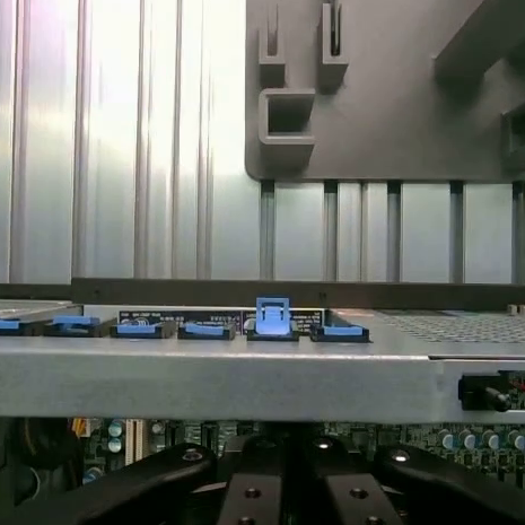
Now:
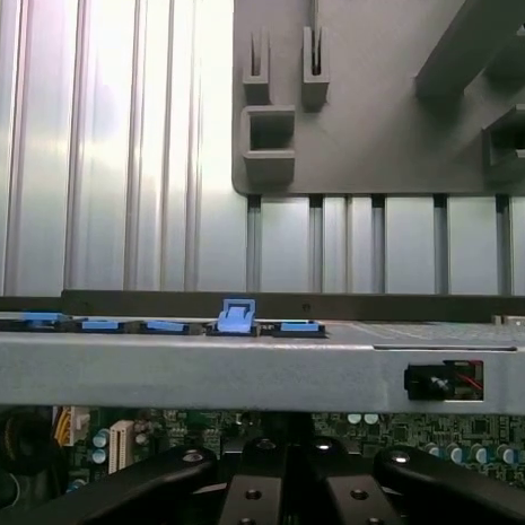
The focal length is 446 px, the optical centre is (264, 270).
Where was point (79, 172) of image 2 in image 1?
[85, 152]
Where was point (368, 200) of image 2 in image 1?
[384, 186]
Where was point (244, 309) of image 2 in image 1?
[279, 309]
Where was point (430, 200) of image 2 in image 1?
[447, 186]
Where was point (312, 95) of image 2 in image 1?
[329, 76]
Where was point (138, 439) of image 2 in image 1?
[154, 429]
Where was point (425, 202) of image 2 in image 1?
[441, 188]
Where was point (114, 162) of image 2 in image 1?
[122, 142]
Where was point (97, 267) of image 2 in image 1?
[106, 250]
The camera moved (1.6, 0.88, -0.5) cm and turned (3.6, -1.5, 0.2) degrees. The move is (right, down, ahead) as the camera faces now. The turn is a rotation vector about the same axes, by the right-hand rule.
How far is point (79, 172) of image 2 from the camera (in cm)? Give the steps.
In image 1: (85, 152)
Lens distortion: small
Without the rotation = (85, 152) rotated by (-3.6, 1.5, -0.2) degrees = (101, 183)
Shift in x = 101 - 79 = 22 px
Pixels from centre = 101 - 264 = -163 px
Depth = (focal length · move right - pixels from centre · move ahead) / shift = (446 · 1.6 - (-163) · (-0.5)) / 22 = (713.6 - 81.5) / 22 = 632.1 / 22 = 28.7 cm
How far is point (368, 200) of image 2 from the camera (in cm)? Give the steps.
In image 1: (384, 186)
Lens distortion: small
Without the rotation = (384, 186) rotated by (-3.6, 1.5, -0.2) degrees = (395, 214)
Shift in x = 395 - 368 = 27 px
Pixels from centre = 395 - 264 = 131 px
Depth = (focal length · move right - pixels from centre · move ahead) / shift = (446 · 1.6 - 131 · (-0.5)) / 27 = (713.6 - (-65.5)) / 27 = 779.1 / 27 = 28.9 cm
